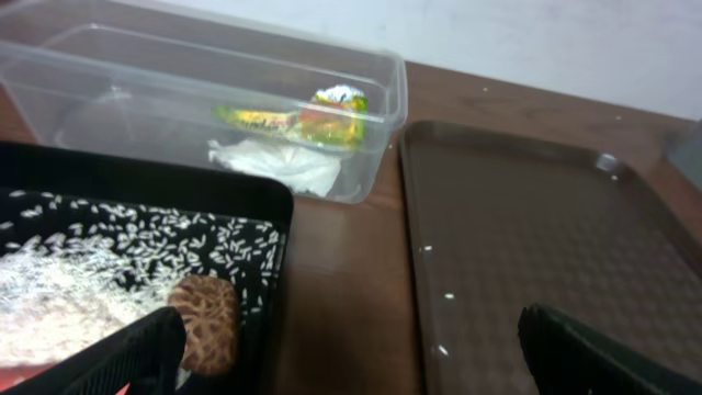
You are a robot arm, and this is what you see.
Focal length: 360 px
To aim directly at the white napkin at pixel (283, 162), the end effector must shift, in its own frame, down.
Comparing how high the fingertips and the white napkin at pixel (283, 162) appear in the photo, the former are lower.
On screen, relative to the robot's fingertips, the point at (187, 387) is lower.
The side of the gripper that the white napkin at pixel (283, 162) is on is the left.
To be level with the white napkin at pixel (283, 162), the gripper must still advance 20.4 cm.
